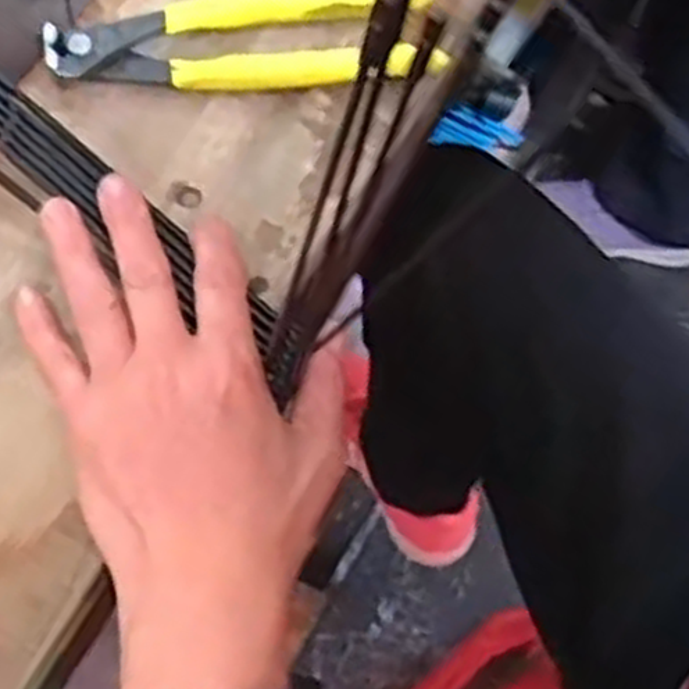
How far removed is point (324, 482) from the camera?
1.255 ft

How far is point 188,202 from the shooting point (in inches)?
17.41

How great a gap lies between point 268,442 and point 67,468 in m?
0.077

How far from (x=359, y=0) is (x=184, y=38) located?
78 mm

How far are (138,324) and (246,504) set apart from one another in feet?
0.259

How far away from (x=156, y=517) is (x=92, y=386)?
0.056m

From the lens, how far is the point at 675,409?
0.538 meters

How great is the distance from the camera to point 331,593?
113.4 centimetres

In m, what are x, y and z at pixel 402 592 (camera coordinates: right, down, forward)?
(0.063, 0.272, 1.147)

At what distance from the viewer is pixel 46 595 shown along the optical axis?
0.365 meters

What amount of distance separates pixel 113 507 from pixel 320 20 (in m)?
0.243

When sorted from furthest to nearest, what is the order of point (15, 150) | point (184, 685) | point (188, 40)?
point (188, 40), point (15, 150), point (184, 685)

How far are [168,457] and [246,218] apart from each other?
0.405 ft

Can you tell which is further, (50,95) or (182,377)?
(50,95)

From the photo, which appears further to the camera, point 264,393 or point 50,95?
point 50,95

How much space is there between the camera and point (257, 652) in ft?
1.095

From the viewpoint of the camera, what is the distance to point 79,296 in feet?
1.287

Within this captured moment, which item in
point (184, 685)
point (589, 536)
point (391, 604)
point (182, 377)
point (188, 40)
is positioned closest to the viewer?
point (184, 685)

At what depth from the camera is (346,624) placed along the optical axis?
112.1cm

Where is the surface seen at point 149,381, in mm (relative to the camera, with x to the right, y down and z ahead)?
(-69, 13, 371)

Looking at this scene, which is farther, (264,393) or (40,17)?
(40,17)

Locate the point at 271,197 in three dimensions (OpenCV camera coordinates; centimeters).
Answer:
(-3.0, -6.0, 44.4)

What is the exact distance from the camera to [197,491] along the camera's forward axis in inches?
13.89
